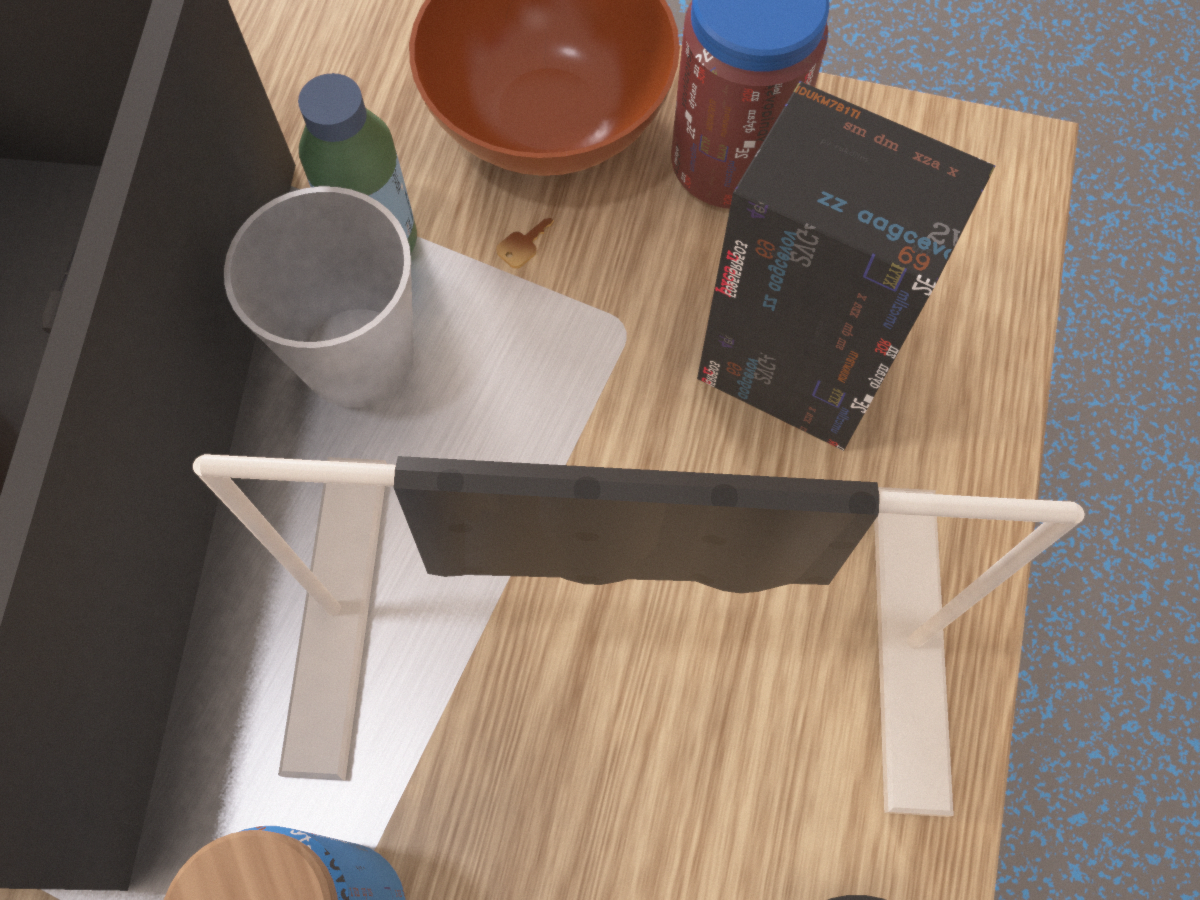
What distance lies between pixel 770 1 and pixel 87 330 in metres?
0.34

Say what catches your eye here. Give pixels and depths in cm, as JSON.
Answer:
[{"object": "cup", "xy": [328, 291], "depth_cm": 60.8}, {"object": "bowl", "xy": [544, 76], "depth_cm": 68.7}]

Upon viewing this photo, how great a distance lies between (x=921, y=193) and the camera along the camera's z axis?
0.45 m

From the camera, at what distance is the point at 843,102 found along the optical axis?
0.47 meters

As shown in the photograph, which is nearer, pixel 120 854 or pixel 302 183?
pixel 120 854

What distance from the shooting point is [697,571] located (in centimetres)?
43.0

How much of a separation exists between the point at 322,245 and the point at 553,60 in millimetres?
207

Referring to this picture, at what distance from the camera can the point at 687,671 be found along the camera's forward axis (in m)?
0.56

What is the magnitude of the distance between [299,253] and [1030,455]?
0.40m

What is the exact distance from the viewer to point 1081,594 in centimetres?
122.5

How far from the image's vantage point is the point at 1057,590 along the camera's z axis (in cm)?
122.7

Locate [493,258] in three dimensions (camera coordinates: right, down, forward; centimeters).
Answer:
(-6.1, -10.9, 64.4)

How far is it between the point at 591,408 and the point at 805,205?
0.20 meters

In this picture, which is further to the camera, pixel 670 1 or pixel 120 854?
pixel 670 1

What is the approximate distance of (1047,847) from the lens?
44.48 inches

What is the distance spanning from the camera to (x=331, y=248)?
581 millimetres

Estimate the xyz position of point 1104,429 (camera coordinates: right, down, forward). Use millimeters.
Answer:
(578, -23, 1297)

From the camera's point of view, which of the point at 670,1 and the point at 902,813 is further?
the point at 670,1
